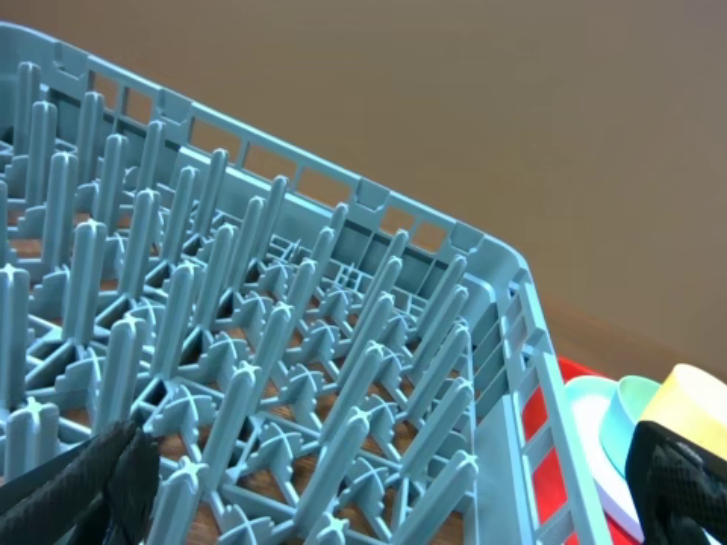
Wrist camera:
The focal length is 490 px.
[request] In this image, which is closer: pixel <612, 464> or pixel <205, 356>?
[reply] pixel <205, 356>
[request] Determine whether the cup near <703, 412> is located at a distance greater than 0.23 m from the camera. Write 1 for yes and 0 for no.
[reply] 1
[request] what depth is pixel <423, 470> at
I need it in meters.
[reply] 0.291
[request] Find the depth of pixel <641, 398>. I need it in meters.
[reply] 0.400
